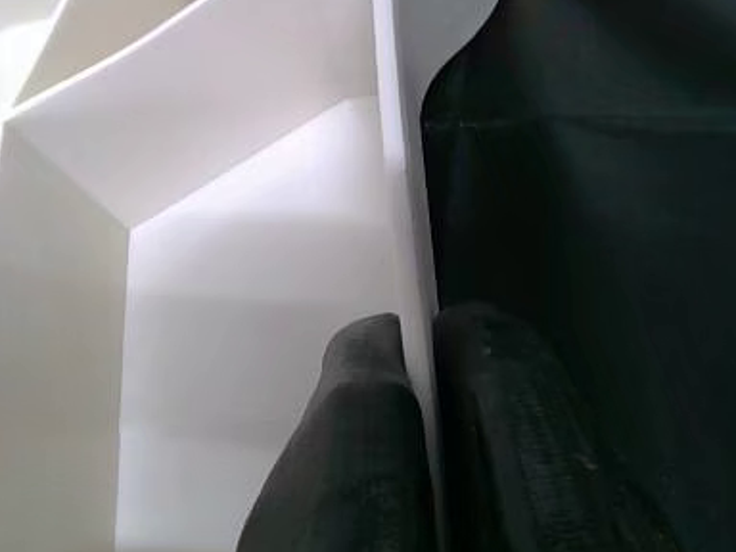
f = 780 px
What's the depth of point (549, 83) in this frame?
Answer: Its depth is about 13.6 cm.
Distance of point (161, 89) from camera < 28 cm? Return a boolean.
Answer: true
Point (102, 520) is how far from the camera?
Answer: About 12.2 cm.
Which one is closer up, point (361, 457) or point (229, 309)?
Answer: That would be point (361, 457).
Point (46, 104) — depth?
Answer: That's 12.6 cm.
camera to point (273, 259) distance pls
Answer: Around 13.7 cm.
